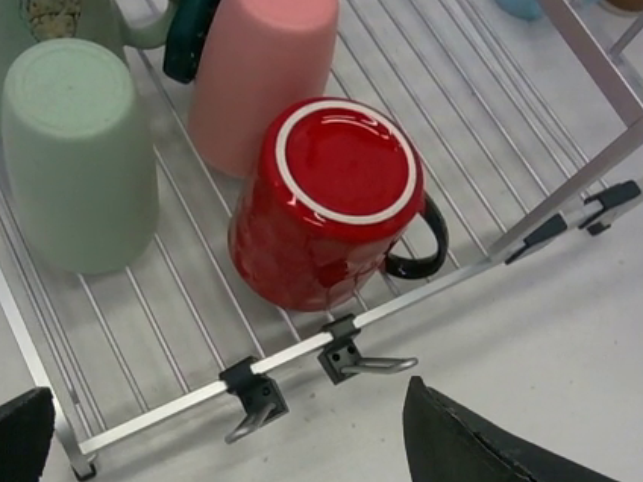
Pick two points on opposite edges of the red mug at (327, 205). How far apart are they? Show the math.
Physical span ≈ 10.3 cm
Endpoints: (295, 105), (355, 291)
Apparent span = sqrt((355 - 295)^2 + (291 - 105)^2) = 195 px
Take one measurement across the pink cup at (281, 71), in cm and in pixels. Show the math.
Physical span ≈ 6.5 cm
Endpoints: (205, 49), (325, 84)
Apparent span = sqrt((325 - 205)^2 + (84 - 49)^2) = 125 px
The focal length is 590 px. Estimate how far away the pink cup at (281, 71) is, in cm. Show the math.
Distance = focal length * physical span / apparent span = 590 * 6.5 / 125 = 30.7 cm
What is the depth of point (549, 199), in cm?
27.5
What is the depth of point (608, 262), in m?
0.454
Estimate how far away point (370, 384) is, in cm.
38.6
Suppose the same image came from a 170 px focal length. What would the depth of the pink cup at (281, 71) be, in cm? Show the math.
Distance = focal length * physical span / apparent span = 170 * 6.5 / 125 = 8.8 cm
